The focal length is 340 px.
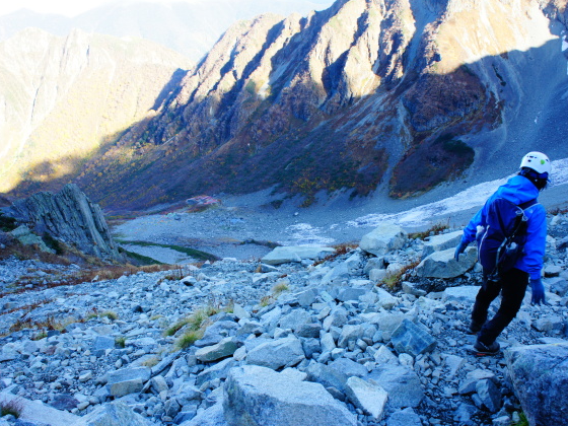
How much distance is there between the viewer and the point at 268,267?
42.3 feet

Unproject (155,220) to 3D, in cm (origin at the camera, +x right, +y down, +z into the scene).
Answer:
(-2143, 127, 5634)

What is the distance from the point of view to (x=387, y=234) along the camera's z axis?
33.8 feet

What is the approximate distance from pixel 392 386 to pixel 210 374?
6.94ft

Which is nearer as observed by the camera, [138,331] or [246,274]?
[138,331]

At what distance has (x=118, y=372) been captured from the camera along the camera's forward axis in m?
4.49

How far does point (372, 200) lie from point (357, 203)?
7.52 ft

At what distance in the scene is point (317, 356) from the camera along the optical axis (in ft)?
13.3

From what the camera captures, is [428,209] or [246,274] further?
[428,209]

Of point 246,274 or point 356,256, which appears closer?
point 356,256

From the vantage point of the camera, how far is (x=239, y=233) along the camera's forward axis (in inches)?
1781

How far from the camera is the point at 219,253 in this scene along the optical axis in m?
34.9

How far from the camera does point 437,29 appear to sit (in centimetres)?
6845

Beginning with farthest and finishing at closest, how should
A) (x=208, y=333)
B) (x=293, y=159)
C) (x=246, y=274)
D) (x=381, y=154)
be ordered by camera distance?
(x=293, y=159)
(x=381, y=154)
(x=246, y=274)
(x=208, y=333)

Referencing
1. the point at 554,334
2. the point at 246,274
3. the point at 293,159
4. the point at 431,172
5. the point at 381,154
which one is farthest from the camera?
the point at 293,159

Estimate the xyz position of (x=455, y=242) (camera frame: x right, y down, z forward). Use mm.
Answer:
(3732, 651, 7547)

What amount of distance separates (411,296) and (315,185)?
5362 centimetres

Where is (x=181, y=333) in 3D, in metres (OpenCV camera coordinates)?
(-1.89, 2.20, 6.21)

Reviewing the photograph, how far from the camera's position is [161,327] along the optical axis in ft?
23.4

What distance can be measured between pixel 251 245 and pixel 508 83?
56157 mm

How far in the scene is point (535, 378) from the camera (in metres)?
2.65

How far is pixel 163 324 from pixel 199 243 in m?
33.2

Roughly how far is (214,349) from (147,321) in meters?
3.73
